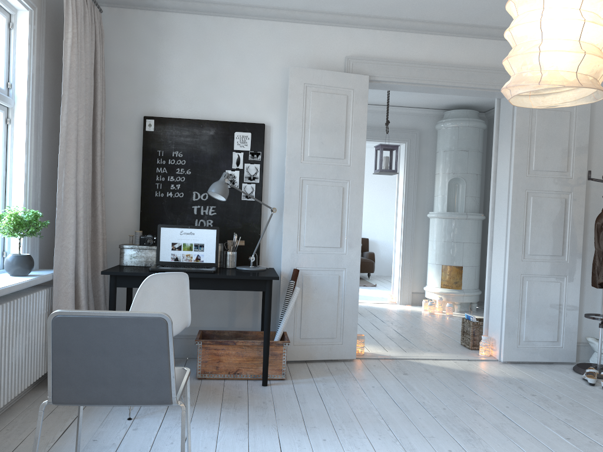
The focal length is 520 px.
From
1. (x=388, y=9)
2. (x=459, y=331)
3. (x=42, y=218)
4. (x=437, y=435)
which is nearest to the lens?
(x=437, y=435)

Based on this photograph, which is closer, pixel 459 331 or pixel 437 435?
pixel 437 435

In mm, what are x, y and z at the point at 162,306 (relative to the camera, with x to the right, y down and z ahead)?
(-784, 400, 2953)

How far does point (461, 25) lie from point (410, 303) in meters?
4.20

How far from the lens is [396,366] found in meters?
4.20

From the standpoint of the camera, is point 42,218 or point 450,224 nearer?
point 42,218

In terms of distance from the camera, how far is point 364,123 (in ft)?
14.0

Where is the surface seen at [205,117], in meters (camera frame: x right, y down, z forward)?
(-0.77, -0.95, 4.19)

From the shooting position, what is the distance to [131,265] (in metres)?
3.80

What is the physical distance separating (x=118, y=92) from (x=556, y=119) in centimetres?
362

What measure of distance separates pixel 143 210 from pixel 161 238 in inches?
16.8

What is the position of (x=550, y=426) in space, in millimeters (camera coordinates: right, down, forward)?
(1463, 1120, 3063)

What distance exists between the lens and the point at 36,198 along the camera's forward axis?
3356 mm

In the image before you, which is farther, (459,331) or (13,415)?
(459,331)

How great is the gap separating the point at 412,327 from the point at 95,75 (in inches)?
161

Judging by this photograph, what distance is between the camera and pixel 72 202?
3336 millimetres

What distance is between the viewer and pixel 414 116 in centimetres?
748

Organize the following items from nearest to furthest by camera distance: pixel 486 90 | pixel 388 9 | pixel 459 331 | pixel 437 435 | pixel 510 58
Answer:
pixel 510 58, pixel 437 435, pixel 388 9, pixel 486 90, pixel 459 331

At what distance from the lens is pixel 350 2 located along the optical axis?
3977 mm

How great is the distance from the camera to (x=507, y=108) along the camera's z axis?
179 inches

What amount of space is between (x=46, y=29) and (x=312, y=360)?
3099mm

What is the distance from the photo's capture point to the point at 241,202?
4.19m

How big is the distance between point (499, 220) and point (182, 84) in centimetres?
294
